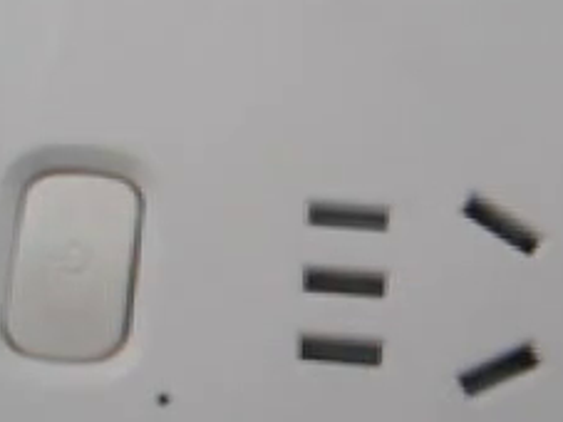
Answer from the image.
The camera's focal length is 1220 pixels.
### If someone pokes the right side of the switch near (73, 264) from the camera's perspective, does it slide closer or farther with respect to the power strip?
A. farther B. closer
A

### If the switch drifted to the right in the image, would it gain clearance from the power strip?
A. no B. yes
A

